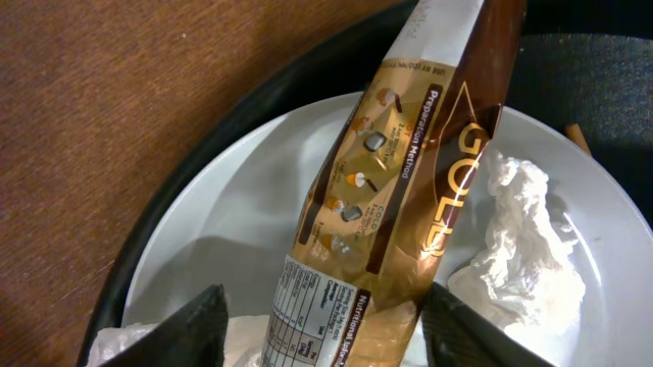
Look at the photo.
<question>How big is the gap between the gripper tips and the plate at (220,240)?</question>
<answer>5.0 cm.</answer>
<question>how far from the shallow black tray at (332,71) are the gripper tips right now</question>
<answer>7.5 cm.</answer>
